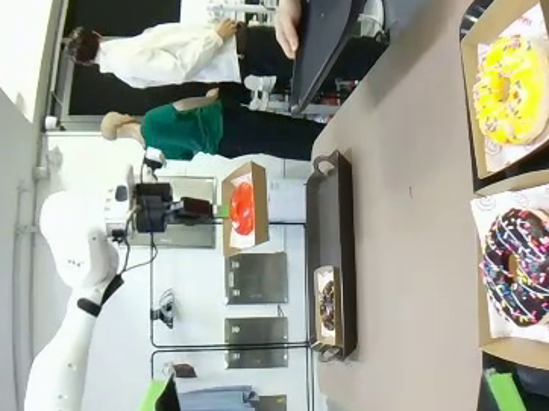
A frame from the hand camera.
Please tell me whether the spot at pixel (304, 152) or the spot at pixel (208, 404) is farther from the camera.
Options: the spot at pixel (304, 152) | the spot at pixel (208, 404)
the spot at pixel (208, 404)
Is the spot at pixel (184, 345) or the spot at pixel (408, 175) the nearer one?
Options: the spot at pixel (408, 175) | the spot at pixel (184, 345)
the spot at pixel (408, 175)
What distance is the spot at pixel (158, 9) from the camera at?
Options: 5.0 feet | 10.9 feet | 16.1 feet | 7.4 feet
16.1 feet
what is distance of the spot at pixel (220, 341) to the camera
Options: 28.8 feet | 14.1 feet | 6.9 feet
14.1 feet
Let me check the distance from the spot at pixel (158, 9) to the spot at pixel (208, 404).
Options: 20.8 feet | 11.5 feet | 37.5 feet
11.5 feet
